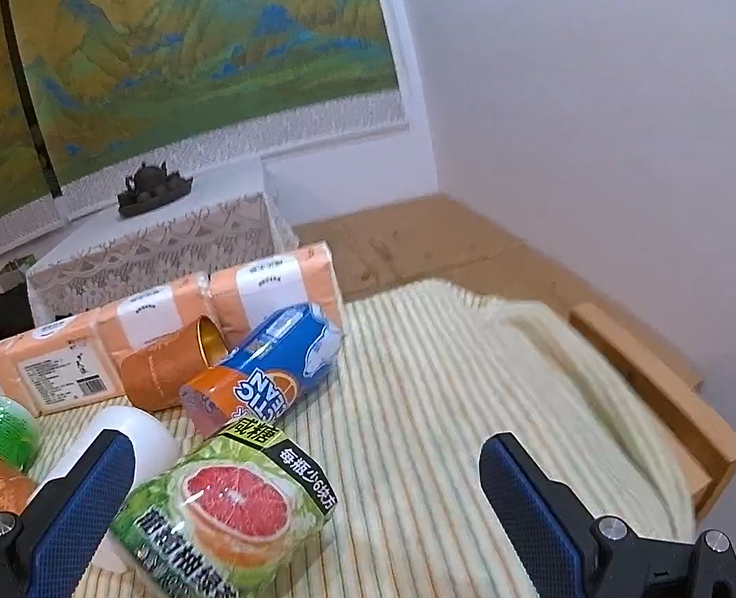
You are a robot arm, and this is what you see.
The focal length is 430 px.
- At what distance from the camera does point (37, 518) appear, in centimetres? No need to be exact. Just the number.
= 6
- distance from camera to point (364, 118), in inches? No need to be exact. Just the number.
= 64
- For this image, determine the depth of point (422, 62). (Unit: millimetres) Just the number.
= 1512
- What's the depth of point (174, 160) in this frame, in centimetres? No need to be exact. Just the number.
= 150
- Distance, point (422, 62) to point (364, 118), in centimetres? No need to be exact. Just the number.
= 33
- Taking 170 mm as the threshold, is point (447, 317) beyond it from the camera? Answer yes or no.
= Yes
